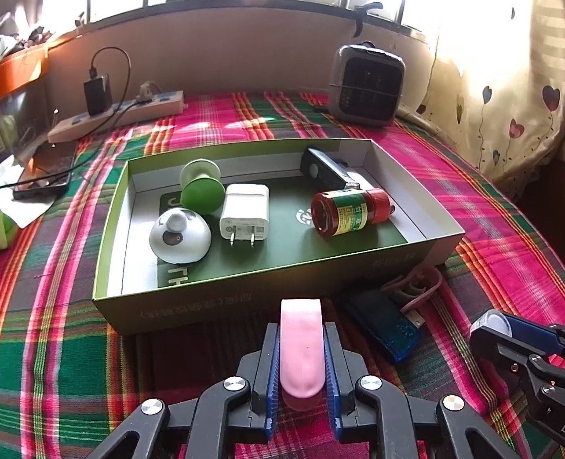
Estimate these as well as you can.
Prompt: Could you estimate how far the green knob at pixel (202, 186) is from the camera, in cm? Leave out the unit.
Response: 18.6

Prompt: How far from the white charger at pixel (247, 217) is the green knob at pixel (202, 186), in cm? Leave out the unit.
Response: 4.2

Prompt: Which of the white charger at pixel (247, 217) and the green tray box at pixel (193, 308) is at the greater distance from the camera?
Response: white charger

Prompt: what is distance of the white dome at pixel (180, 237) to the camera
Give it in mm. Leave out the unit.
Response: 159

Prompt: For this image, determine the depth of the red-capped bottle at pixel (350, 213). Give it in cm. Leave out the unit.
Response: 18.0

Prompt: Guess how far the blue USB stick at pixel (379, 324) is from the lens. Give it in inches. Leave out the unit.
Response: 5.2

